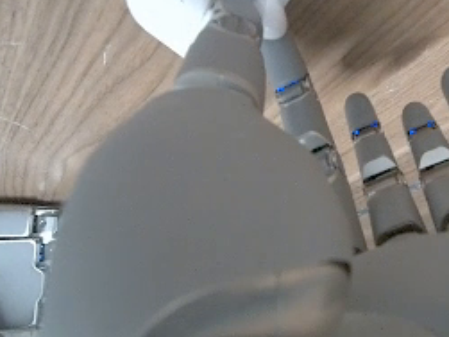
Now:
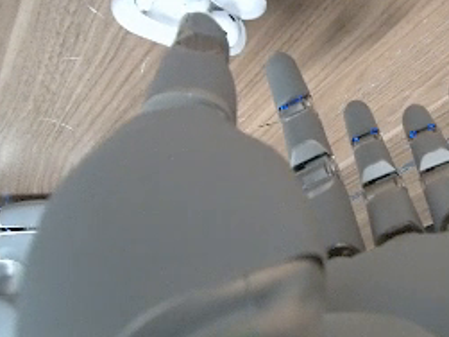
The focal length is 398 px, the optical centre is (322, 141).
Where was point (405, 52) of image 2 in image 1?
[433, 52]
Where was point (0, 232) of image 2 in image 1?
out of view
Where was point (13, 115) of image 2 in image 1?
out of view
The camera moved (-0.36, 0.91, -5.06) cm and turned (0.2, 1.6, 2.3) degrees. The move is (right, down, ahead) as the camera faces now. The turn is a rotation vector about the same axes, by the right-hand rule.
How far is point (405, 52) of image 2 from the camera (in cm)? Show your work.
Same point in image 1: (433, 52)
Lens distortion: small, but non-square pixels can throw off triangulation
Depth ≈ 27.2 cm
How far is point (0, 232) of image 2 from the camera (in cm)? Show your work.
Same point in image 1: out of view, so can't triangulate
Depth ≈ 33.2 cm
